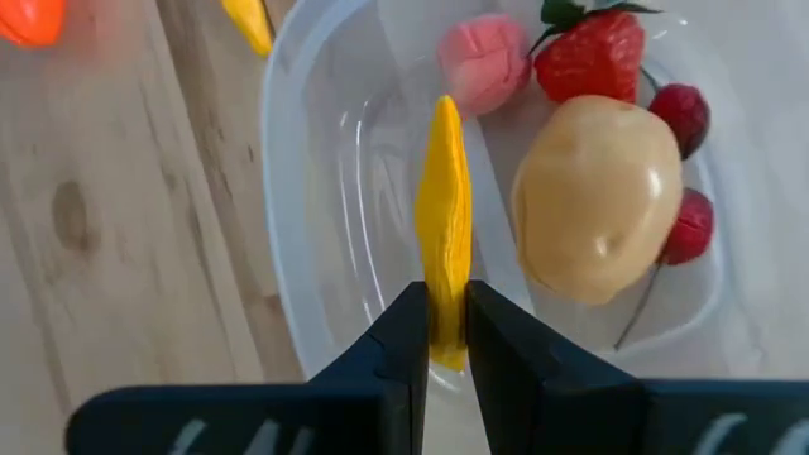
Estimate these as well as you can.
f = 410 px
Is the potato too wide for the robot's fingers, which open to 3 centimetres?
Yes.
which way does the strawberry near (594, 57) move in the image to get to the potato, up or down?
Down.
